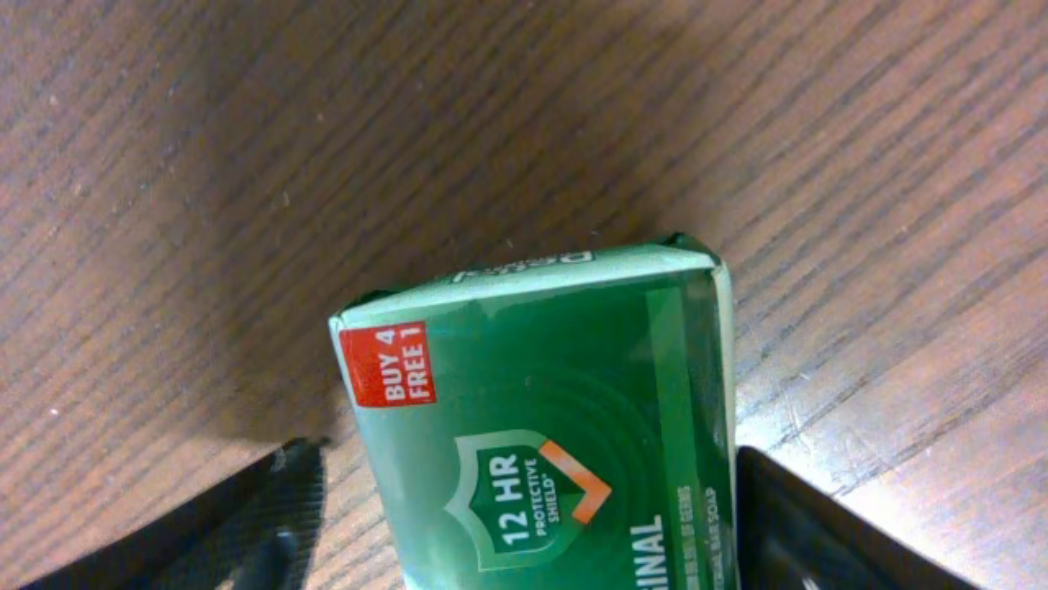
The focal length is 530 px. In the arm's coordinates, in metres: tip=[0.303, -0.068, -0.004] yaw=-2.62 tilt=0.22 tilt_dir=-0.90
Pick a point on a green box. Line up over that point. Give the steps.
Green box: pixel (536, 369)
Where the gripper would land: (518, 488)
Gap right in the image ~ 0.003 m
Gap up in the image ~ 0.029 m
Image right, in the arm's axes = (cos(yaw), sin(yaw)) = (cos(-2.62), sin(-2.62)) = (-0.867, -0.498)
Image up, in the arm's axes = (-sin(yaw), cos(yaw)) = (0.498, -0.867)
Move = gap right * image right + gap up * image up = 0.003 * (-0.867, -0.498) + 0.029 * (0.498, -0.867) = (0.012, -0.027) m
New position = tip + move = (0.303, -0.068) + (0.012, -0.027) = (0.315, -0.095) m
Length of the move = sqrt(0.012**2 + (-0.027)**2) = 0.030 m
Lined up before the move (within 0.02 m)? 0.030 >= 0.02, so no
